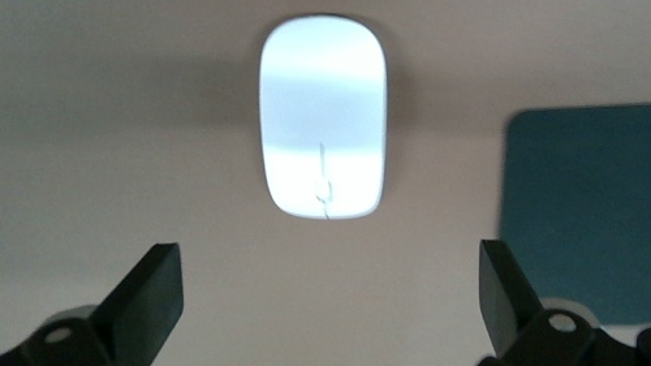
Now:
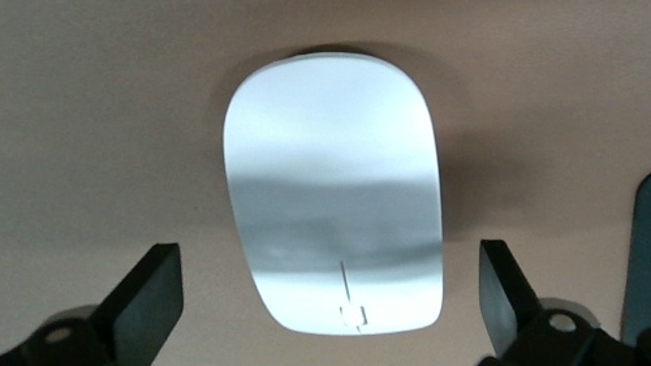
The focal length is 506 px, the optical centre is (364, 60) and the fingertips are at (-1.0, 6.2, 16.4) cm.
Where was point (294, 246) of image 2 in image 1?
[296, 132]
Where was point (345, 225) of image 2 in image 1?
[326, 123]
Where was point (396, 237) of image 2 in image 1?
[357, 133]
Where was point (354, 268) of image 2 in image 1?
[330, 147]
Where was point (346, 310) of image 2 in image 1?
[319, 184]
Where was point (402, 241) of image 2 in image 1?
[361, 136]
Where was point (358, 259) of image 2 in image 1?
[333, 143]
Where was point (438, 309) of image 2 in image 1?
[378, 197]
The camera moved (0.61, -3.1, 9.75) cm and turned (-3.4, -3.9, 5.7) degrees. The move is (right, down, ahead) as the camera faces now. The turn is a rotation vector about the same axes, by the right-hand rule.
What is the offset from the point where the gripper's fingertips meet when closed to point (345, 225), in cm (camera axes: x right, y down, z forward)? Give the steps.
Match in image 1: (326, 123)
Lens distortion: small
Without the rotation = (326, 123) rotated by (3.4, 3.9, -5.7) degrees = (365, 94)
Shift in y = 94 - 225 = -131 px
Pixels from centre = 94 - 60 = 34 px
Depth = (focal length * move down - pixels from centre * move ahead) / shift = (506 * (-3.1) - 34 * 9.75) / (-131) = (-1568.6 - 331.5) / (-131) = -1900.1 / (-131) = 14.5 cm
Right of the camera = (x - centre x) * depth / focal length = (345 - 364) * 14.5 / 506 = -0.5 cm
Down from the camera = (y - centre y) * depth / focal length = (225 - 60) * 14.5 / 506 = 4.7 cm
From the fingertips = (right, down, depth) - fingertips = (-0.5, 4.7, 14.5) - (-1.0, 6.2, 16.4) = (0.5, -1.5, -1.9) cm
Between the fingers? maybe
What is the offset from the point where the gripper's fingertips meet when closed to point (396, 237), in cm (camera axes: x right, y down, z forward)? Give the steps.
Match in image 1: (357, 133)
Lens distortion: small
Without the rotation = (357, 133) rotated by (3.4, 3.9, -5.7) degrees = (397, 101)
Shift in y = 101 - 237 = -136 px
Pixels from centre = 101 - 60 = 41 px
Depth = (focal length * move down - pixels from centre * move ahead) / shift = (506 * (-3.1) - 41 * 9.75) / (-136) = (-1568.6 - 399.75) / (-136) = -1968.35 / (-136) = 14.5 cm
Right of the camera = (x - centre x) * depth / focal length = (396 - 364) * 14.5 / 506 = 0.9 cm
Down from the camera = (y - centre y) * depth / focal length = (237 - 60) * 14.5 / 506 = 5.1 cm
From the fingertips = (right, down, depth) - fingertips = (0.9, 5.1, 14.5) - (-1.0, 6.2, 16.4) = (1.9, -1.1, -1.9) cm
Between the fingers? maybe
